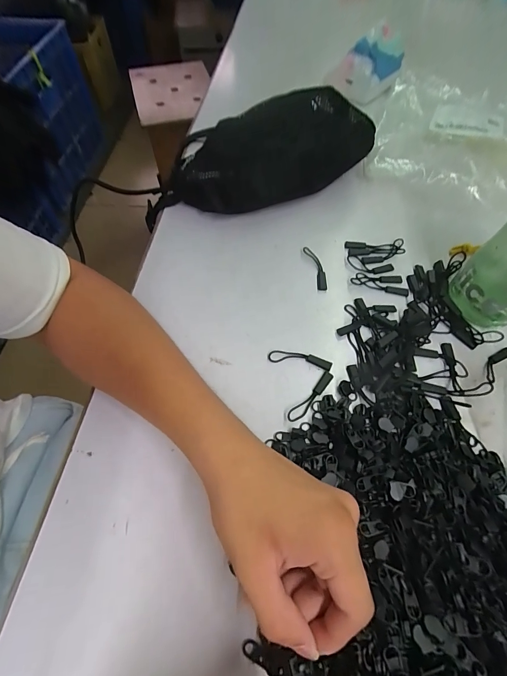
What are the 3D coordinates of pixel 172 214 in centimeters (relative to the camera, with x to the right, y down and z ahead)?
(-10.2, -15.5, 41.9)

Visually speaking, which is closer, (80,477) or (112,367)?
(112,367)

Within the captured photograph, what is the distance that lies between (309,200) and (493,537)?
37.7 centimetres

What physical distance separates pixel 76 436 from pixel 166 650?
6.52 inches

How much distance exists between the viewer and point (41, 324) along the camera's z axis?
10.68 inches

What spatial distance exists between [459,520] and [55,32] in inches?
67.02

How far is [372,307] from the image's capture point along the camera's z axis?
351mm

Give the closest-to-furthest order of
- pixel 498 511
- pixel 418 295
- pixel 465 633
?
1. pixel 465 633
2. pixel 498 511
3. pixel 418 295

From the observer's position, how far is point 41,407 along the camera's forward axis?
0.381m

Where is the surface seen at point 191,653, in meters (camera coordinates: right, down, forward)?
(-0.041, 0.206, 0.218)

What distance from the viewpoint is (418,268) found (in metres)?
0.379

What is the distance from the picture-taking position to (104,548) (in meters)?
0.248

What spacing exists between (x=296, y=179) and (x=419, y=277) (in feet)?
0.601

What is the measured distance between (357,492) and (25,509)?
30.6 centimetres

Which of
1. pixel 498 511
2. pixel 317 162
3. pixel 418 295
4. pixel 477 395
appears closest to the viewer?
pixel 498 511

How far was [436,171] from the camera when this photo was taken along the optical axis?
42.4 cm

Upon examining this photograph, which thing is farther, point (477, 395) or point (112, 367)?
point (477, 395)

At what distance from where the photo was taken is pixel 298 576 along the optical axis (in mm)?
201

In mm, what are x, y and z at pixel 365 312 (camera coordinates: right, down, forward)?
(116, -26, 348)

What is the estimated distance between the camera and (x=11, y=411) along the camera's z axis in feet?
1.149

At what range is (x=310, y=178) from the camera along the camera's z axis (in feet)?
1.339

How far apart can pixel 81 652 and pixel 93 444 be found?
13.4cm

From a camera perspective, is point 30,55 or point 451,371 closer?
point 451,371
